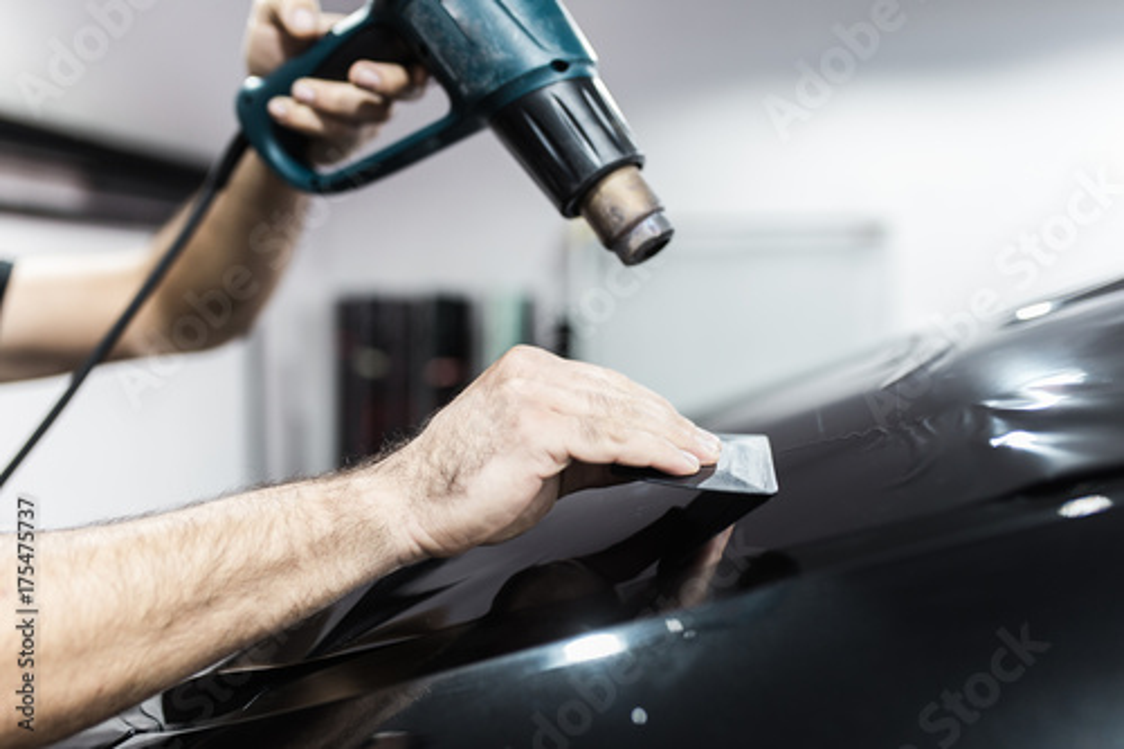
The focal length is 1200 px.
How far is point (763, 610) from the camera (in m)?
0.485
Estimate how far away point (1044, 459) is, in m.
0.498
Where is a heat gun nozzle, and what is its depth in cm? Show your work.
Pixel: (628, 217)
Edges: (603, 178), (653, 255)
Size in the image = √((653 − 603)² + (255 − 178)²) = 92 px
Physical size ≈ 5.2 cm
Distance = focal length × physical size ÷ size in the image = 1200 × 5.2 ÷ 92 = 67.8 cm
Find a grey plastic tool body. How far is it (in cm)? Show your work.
Pixel: (729, 468)
Edges: (619, 473), (772, 464)
Size in the image = √((772 − 619)² + (473 − 464)²) = 153 px
Physical size ≈ 7.2 cm
Distance = focal length × physical size ÷ size in the image = 1200 × 7.2 ÷ 153 = 56.5 cm
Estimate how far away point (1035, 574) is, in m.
0.468
